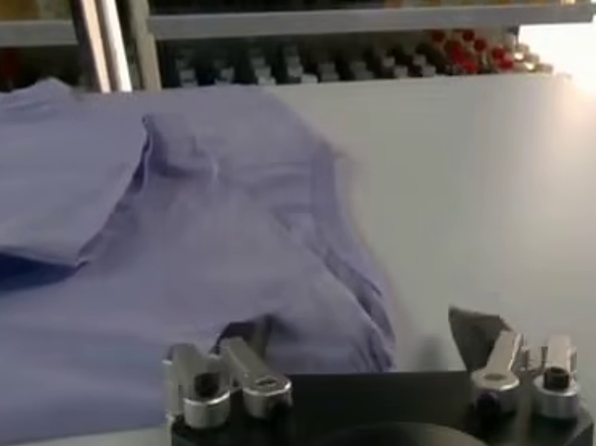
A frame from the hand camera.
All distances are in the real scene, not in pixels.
Question: Distance of the spot at (x=540, y=235) relative to the spot at (x=254, y=156)?
Answer: 18.8 cm

Question: Of the spot at (x=540, y=235) and the spot at (x=461, y=5), which one is farther from the camera?
Answer: The spot at (x=461, y=5)

Question: Is the spot at (x=135, y=148) or is the spot at (x=89, y=427) the farther one from the camera?
Answer: The spot at (x=135, y=148)

Question: Which is farther away in this picture, the spot at (x=140, y=82) or the spot at (x=254, y=156)?
Answer: The spot at (x=140, y=82)

Question: Estimate the distance from the camera to the spot at (x=360, y=124).
Answer: 40.5 cm

